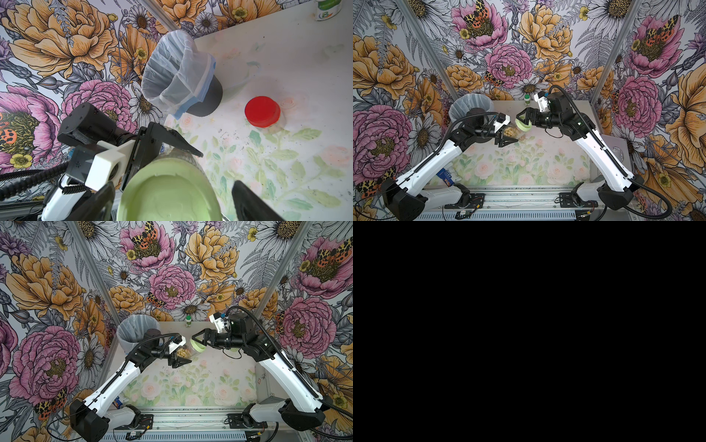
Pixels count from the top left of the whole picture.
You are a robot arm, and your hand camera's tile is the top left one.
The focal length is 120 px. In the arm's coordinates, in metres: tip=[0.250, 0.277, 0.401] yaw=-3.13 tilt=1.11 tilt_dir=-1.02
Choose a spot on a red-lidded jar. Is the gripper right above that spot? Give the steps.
Red-lidded jar: at (262, 110)
Spot straight below the gripper: (274, 177)
Offset right in the picture: about 0.032 m (measured parallel to the ground, though from here the point appears left of the landing spot)
Offset up in the picture: about 0.138 m
Picture right, in the arm's axes = (cos(yaw), sin(yaw)) = (cos(-3.13), sin(-3.13)) = (-1.000, -0.012)
Picture up, in the arm's axes = (-sin(yaw), cos(yaw)) = (0.012, -1.000)
Move = offset right * picture right + offset up * picture up = 0.032 * (-1.000, -0.012) + 0.138 * (0.012, -1.000) = (-0.030, -0.138) m
New position = tip + move = (0.250, 0.277) + (-0.030, -0.138) = (0.220, 0.139) m
Distance to move = sqrt((-0.030)^2 + (-0.138)^2) = 0.141 m
Lined up (within 0.02 m)? 0.141 >= 0.02, so no
